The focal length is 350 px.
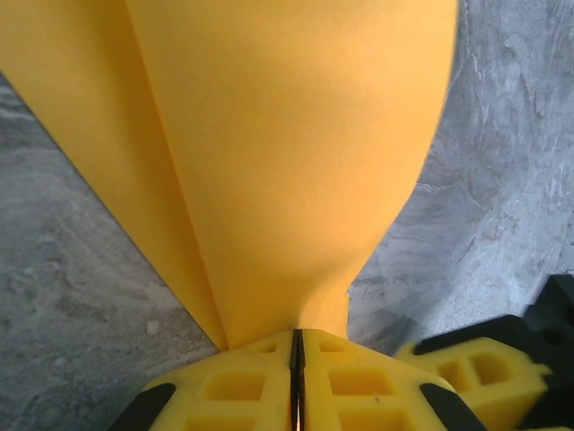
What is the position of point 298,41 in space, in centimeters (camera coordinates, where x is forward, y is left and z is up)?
(7.1, -0.1, 3.5)

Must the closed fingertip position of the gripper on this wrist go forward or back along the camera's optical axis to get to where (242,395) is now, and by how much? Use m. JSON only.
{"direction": "back", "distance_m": 0.023}

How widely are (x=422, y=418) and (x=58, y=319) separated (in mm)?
57

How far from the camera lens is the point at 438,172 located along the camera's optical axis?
14.0cm

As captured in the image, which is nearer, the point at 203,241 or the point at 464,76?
the point at 203,241

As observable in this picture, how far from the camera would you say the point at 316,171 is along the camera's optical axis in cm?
8.4

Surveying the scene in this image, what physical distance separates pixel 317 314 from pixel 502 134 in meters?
0.159

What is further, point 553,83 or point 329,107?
point 553,83

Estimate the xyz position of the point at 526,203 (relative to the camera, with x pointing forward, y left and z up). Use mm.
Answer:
(280, -189, 10)

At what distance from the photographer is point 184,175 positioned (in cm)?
6.2

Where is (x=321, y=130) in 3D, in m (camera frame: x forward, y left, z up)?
(0.082, -0.007, 0.020)

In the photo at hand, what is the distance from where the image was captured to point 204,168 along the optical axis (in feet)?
0.209

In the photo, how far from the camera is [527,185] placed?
267mm

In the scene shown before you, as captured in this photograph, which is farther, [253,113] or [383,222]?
[383,222]

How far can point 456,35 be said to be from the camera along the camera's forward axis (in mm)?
123

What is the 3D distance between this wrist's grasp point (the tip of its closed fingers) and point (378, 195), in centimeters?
5.1

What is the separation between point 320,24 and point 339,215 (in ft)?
0.150

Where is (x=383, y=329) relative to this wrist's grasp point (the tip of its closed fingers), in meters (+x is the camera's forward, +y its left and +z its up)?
(0.045, -0.035, -0.009)

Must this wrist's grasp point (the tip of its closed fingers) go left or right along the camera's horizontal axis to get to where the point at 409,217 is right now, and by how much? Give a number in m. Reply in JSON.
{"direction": "right", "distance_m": 0.043}

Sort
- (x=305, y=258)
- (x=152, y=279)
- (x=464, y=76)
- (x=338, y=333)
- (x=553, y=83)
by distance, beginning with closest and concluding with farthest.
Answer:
(x=152, y=279)
(x=305, y=258)
(x=338, y=333)
(x=464, y=76)
(x=553, y=83)

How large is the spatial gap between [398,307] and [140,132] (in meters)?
0.123

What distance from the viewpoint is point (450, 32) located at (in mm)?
117

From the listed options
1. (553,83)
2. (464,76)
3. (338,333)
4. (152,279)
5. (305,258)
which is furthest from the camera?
(553,83)

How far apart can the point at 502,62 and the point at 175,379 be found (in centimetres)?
18.8

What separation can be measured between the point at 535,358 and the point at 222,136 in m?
0.117

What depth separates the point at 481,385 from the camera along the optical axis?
11.7cm

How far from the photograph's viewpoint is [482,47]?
0.143m
